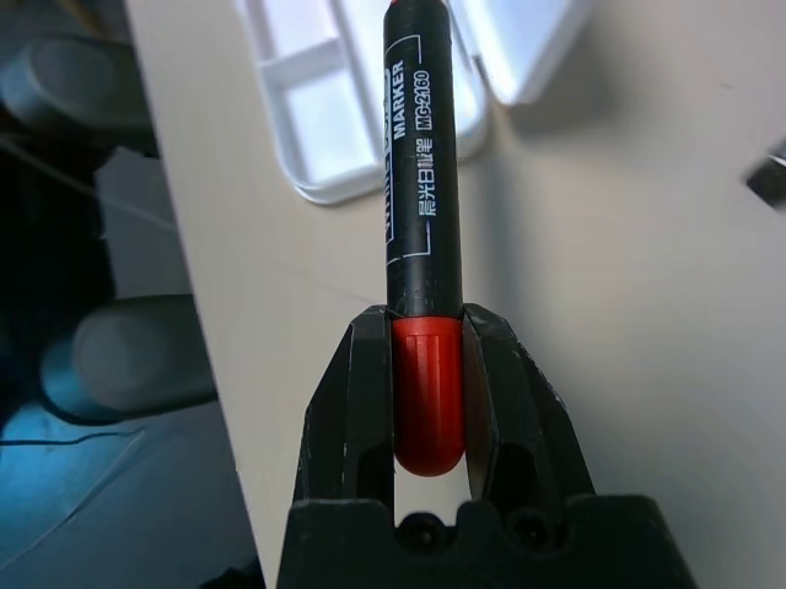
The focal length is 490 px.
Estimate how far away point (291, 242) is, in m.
0.21
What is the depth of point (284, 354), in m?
0.20
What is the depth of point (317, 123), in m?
0.21
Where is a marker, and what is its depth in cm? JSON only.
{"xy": [421, 177], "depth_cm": 11.9}
